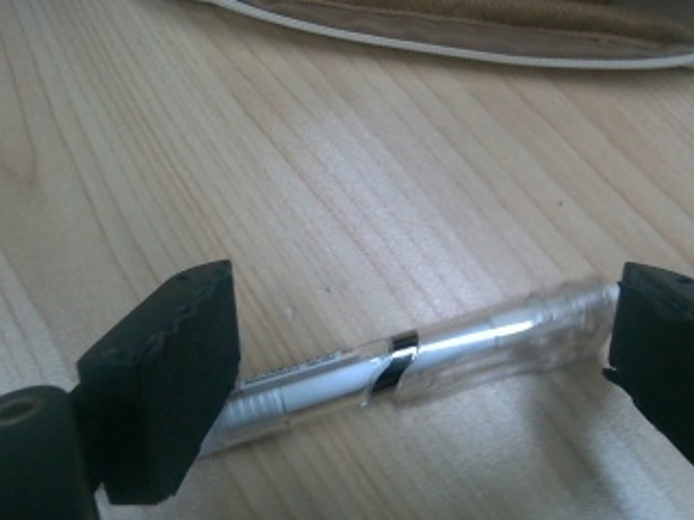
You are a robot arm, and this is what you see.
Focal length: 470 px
Between the spot at pixel 178,495 and the spot at pixel 200,226, the more distant from the lens is the spot at pixel 200,226.
Between the case at 489,27 and the spot at pixel 178,495, the distance is 13.7 cm.
When the spot at pixel 265,408 and the case at 489,27 are compared by camera distance, the farther is the case at 489,27.
The estimated depth of the spot at pixel 20,263 from the camera is 11.4 cm.
Seen from the camera, the spot at pixel 304,193 lies at a depth of 11.8 cm.
Along the camera's viewing axis, the spot at pixel 456,33 is 12.8 cm out.
